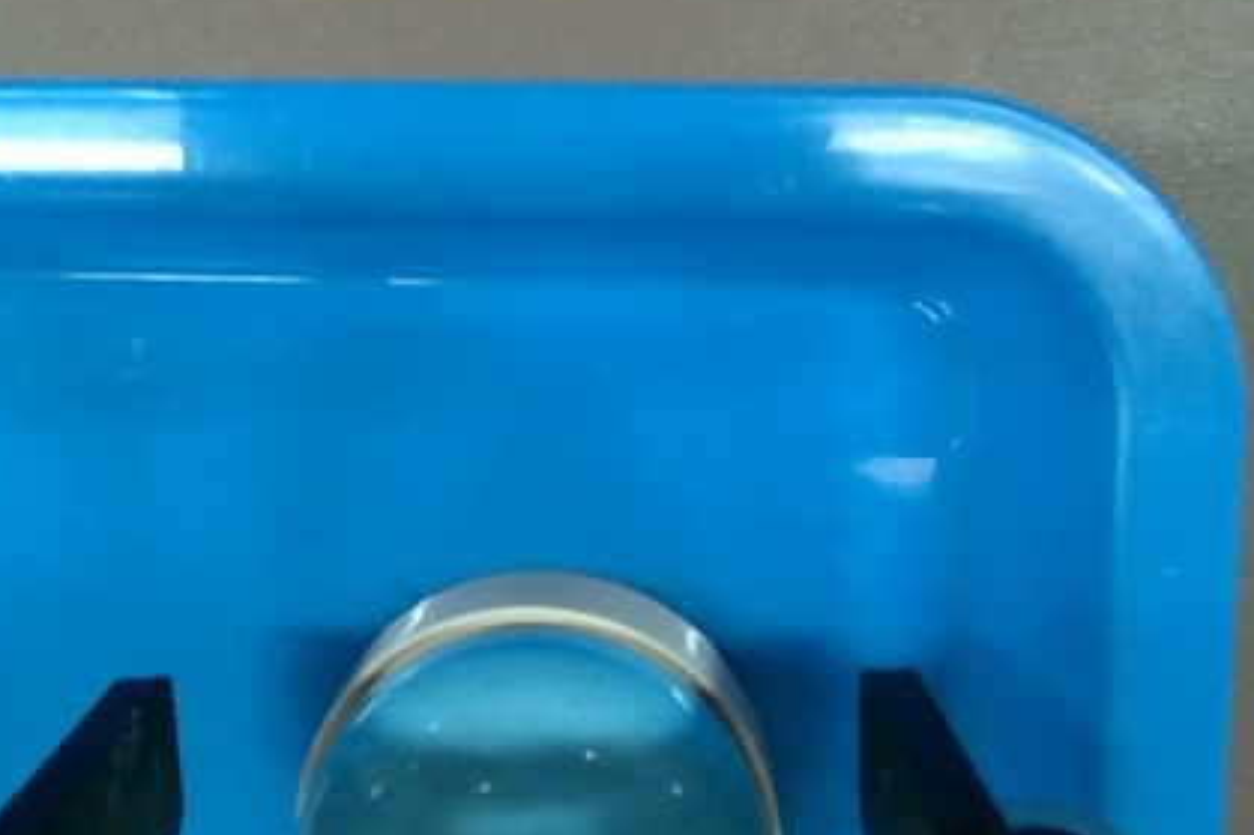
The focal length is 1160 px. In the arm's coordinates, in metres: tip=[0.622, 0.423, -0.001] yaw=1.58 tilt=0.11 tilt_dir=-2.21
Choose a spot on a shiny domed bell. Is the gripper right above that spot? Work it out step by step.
Shiny domed bell: at (537, 806)
Going straight down, the gripper lands at: (517, 692)
Error right in the picture ≈ 0.007 m
Error up in the picture ≈ 0.001 m
Picture right, in the arm's axes = (cos(yaw), sin(yaw)) = (cos(1.58), sin(1.58)) = (-0.009, 1.000)
Picture up, in the arm's axes = (-sin(yaw), cos(yaw)) = (-1.000, -0.009)
Move = error right × picture right + error up × picture up = 0.007 × (-0.009, 1.000) + 0.001 × (-1.000, -0.009) = (-0.001, 0.007) m
Target = tip + move = (0.622, 0.423) + (-0.001, 0.007) = (0.621, 0.430) m
Distance to move = √((-0.001)² + 0.007²) = 0.007 m
Lined up (within 0.02 m)? 0.007 < 0.02, so yes
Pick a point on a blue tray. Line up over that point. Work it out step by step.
Blue tray: at (1171, 384)
Going straight down, the gripper lands at: (517, 692)
Error right in the picture ≈ 0.077 m
Error up in the picture ≈ 0.047 m
Picture right, in the arm's axes = (cos(yaw), sin(yaw)) = (cos(1.58), sin(1.58)) = (-0.009, 1.000)
Picture up, in the arm's axes = (-sin(yaw), cos(yaw)) = (-1.000, -0.009)
Move = error right × picture right + error up × picture up = 0.077 × (-0.009, 1.000) + 0.047 × (-1.000, -0.009) = (-0.048, 0.077) m
Target = tip + move = (0.622, 0.423) + (-0.048, 0.077) = (0.574, 0.500) m
Distance to move = √((-0.048)² + 0.077²) = 0.091 m
Lined up already (within 0.02 m)? 0.091 ≥ 0.02, so no
